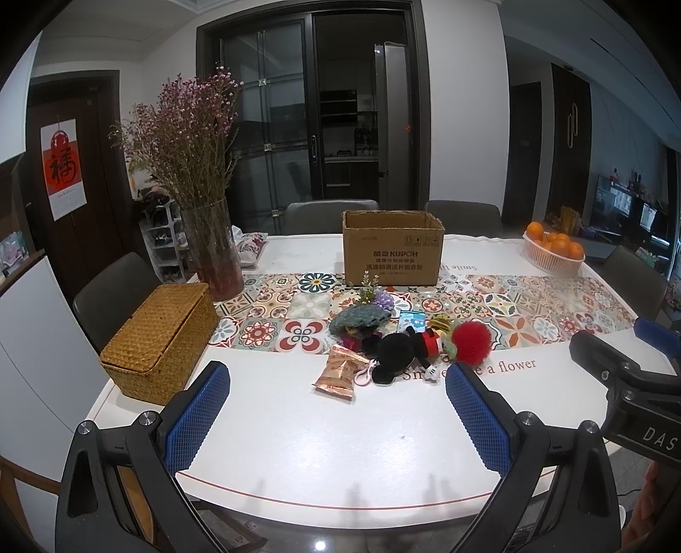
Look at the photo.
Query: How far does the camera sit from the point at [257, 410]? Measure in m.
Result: Its depth is about 0.4 meters.
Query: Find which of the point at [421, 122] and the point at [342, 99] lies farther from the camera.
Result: It's the point at [342, 99].
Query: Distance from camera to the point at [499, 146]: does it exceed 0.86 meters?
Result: yes
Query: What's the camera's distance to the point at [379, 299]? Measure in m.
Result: Looks like 0.5 meters.
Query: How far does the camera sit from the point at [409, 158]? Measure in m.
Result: About 1.7 meters from the camera.
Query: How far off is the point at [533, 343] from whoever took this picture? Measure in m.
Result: Approximately 0.4 meters.
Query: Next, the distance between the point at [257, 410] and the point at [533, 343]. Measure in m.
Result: About 0.5 meters, straight-line.
